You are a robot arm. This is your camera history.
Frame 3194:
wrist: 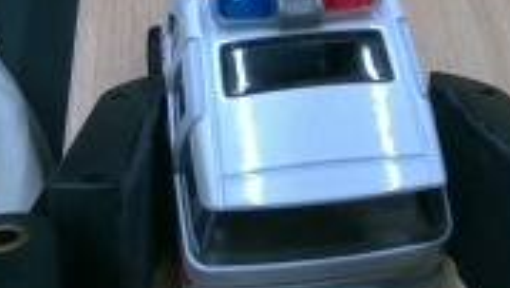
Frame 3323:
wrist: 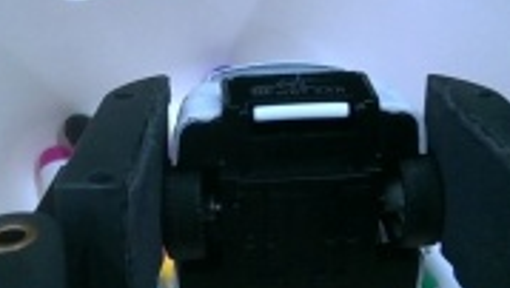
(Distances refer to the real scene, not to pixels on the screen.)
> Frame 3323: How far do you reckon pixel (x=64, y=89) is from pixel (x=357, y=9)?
12.8 cm
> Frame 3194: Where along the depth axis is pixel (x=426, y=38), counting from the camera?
12.3 cm
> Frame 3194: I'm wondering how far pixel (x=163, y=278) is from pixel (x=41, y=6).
14.1 cm
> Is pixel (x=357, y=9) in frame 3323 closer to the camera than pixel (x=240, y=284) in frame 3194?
No
